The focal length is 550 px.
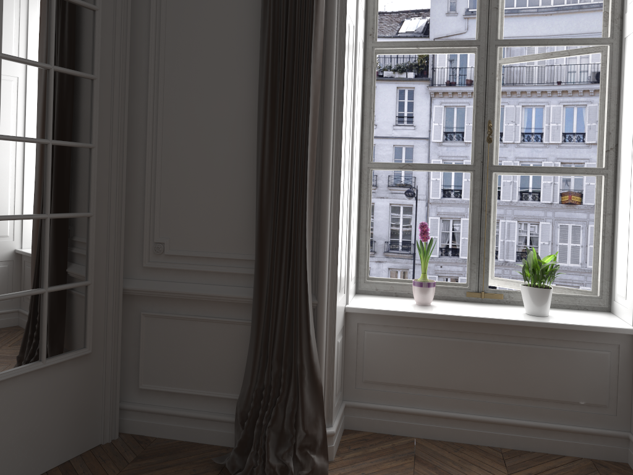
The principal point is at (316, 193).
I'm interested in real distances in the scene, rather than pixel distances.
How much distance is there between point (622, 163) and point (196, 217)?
2331 millimetres

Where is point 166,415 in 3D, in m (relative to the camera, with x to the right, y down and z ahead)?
(-0.79, 1.16, 2.86)

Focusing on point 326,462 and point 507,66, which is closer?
point 326,462

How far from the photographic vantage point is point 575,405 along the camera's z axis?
2.83 meters

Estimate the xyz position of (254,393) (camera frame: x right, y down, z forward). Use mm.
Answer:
(-300, 975, 2666)

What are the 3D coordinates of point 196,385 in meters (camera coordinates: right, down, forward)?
(-0.63, 1.00, 2.85)

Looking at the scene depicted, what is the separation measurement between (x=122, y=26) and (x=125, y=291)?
137 cm

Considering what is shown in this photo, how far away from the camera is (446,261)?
6.07 m

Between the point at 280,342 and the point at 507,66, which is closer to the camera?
the point at 280,342

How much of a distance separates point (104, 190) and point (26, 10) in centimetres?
89

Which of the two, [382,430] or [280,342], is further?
[382,430]

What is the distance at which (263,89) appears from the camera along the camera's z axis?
266 cm

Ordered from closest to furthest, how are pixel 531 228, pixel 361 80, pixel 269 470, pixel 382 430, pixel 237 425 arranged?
pixel 269 470 → pixel 237 425 → pixel 382 430 → pixel 361 80 → pixel 531 228

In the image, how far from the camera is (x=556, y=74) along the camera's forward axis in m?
5.78

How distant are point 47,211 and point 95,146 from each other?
1.31 feet

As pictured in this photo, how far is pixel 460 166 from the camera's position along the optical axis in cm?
323

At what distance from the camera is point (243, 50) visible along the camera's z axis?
280cm

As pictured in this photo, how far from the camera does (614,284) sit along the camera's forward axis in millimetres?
3050

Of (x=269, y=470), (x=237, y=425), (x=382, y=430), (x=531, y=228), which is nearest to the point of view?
(x=269, y=470)

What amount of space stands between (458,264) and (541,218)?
1000mm

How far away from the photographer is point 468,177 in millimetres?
6024

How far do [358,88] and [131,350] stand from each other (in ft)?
6.27

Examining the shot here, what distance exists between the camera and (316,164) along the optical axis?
2713 mm
